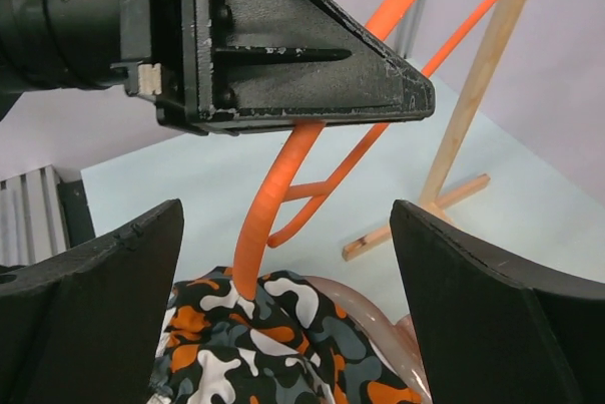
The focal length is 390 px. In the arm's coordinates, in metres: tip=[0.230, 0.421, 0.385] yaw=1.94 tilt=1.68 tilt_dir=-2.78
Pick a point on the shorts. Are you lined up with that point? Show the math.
Shorts: pixel (294, 355)
Spot straight below the gripper: (286, 207)
Error right in the picture ≈ 0.004 m
Error up in the picture ≈ 0.012 m, ignoring height (the point only appears below the landing spot because of the viewpoint)
Picture right, in the arm's axes = (cos(yaw), sin(yaw)) = (cos(1.94), sin(1.94)) = (-0.361, 0.933)
Picture up, in the arm's axes = (-sin(yaw), cos(yaw)) = (-0.933, -0.361)
Move = error right × picture right + error up × picture up = 0.004 × (-0.361, 0.933) + 0.012 × (-0.933, -0.361) = (-0.013, -0.001) m
Goal = tip + move = (0.230, 0.421) + (-0.013, -0.001) = (0.217, 0.420) m
Distance to move = √((-0.013)² + (-0.001)²) = 0.013 m
Lined up (within 0.02 m)? 0.013 < 0.02, so yes
